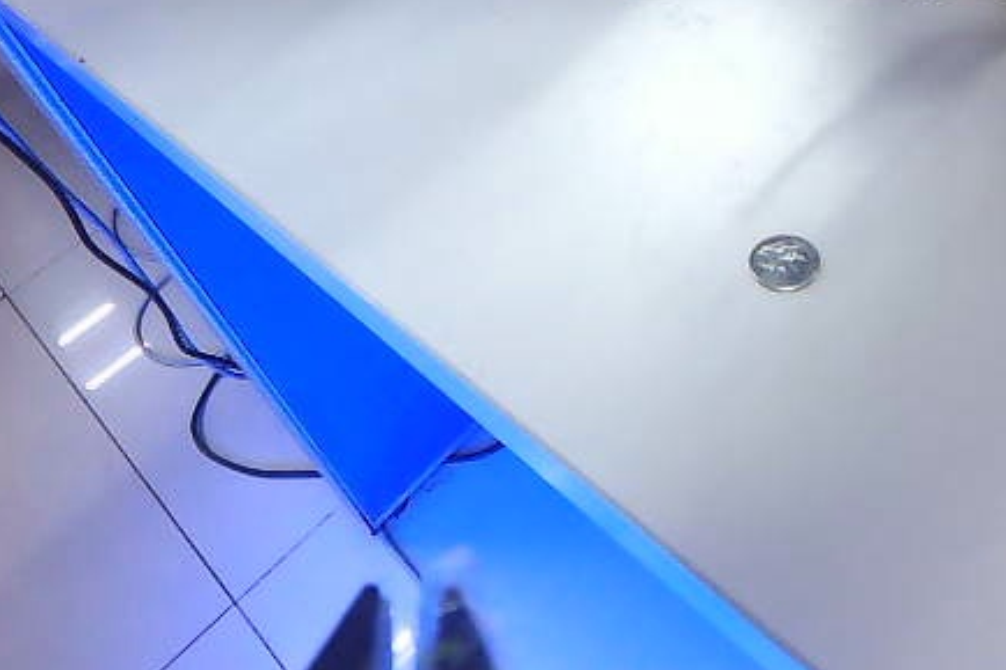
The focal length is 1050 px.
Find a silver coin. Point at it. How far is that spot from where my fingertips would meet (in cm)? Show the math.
Where the fingertips would meet: pixel (408, 599), depth: about 9.6 cm
Silver coin: pixel (784, 260), depth: about 29.4 cm
Ahead = object depth - fingertip depth = 29.4 - 9.6 = 19.8 cm
Right of the fingertips: about 8.6 cm
Down from the fingertips: about -1.7 cm
Distance = sqrt(ahead^2 + right^2 + down^2) = sqrt(19.8^2 + 8.6^2 + (-1.7)^2) = 21.7 cm
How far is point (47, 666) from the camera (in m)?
1.06
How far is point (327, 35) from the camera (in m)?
0.41
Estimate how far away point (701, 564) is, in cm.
24.5
